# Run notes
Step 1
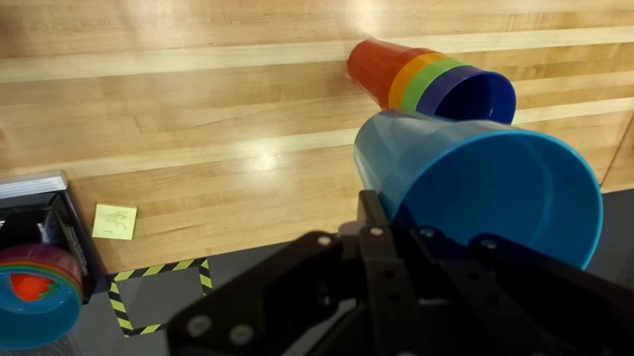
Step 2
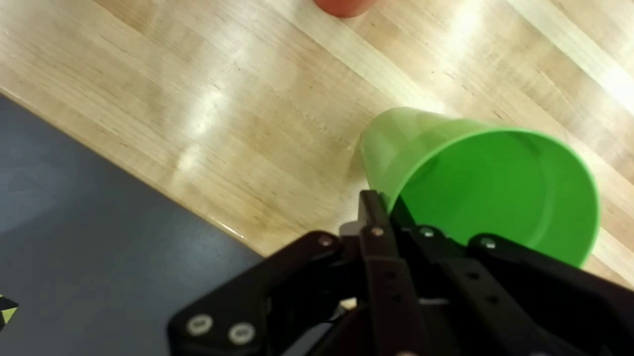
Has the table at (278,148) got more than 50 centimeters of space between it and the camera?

no

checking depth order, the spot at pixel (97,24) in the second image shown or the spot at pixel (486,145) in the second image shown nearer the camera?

spot at pixel (486,145) in the second image shown

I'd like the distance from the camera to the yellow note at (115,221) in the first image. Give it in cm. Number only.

51.6

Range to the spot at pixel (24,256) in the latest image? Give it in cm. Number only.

120.4

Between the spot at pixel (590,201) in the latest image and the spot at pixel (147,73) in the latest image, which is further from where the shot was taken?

spot at pixel (147,73) in the latest image

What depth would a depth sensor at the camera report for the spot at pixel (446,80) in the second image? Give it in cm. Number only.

32.7

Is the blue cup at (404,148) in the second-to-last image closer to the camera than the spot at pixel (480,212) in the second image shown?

yes

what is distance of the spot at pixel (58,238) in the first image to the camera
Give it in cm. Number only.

45.8

